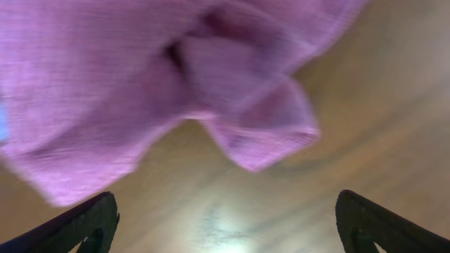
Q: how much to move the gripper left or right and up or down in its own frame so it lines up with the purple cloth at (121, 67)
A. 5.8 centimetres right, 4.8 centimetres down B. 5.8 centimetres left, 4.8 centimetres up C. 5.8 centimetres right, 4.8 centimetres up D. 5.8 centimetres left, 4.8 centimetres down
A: B.
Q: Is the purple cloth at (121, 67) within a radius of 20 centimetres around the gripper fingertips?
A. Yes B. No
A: A.
